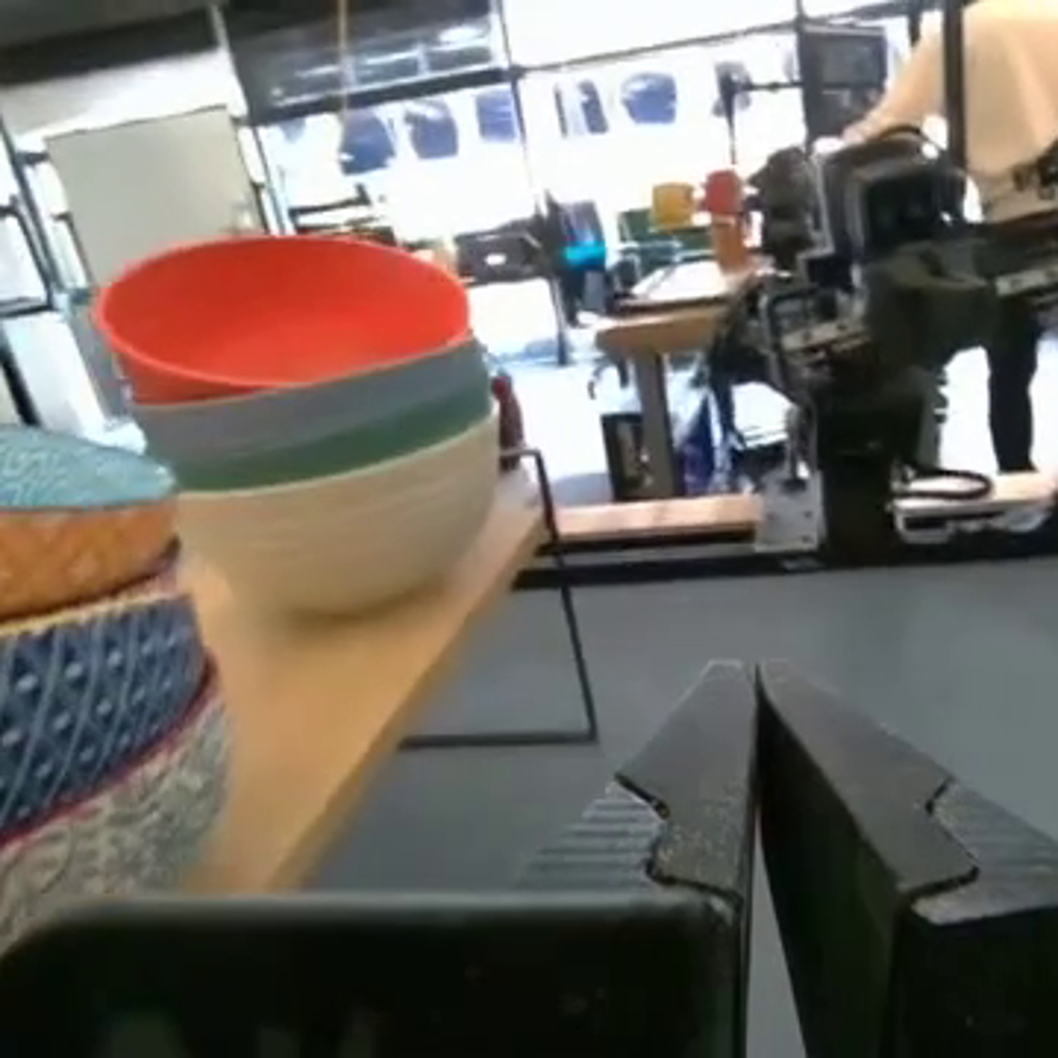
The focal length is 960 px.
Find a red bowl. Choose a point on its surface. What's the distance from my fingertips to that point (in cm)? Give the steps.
Where the fingertips would meet: pixel (749, 704), depth ≈ 11.0 cm
Red bowl: pixel (236, 318), depth ≈ 44.8 cm
Forward = object depth - fingertip depth = 44.8 - 11.0 = 33.8 cm
Right of the fingertips ≈ -21.1 cm
Down from the fingertips ≈ -12.3 cm
Straight-line distance = sqrt(forward^2 + right^2 + down^2) = sqrt(33.8^2 + (-21.1)^2 + (-12.3)^2) = 41.7 cm
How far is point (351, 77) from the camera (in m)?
4.099
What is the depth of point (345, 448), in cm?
36.9
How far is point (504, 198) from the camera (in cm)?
419.2
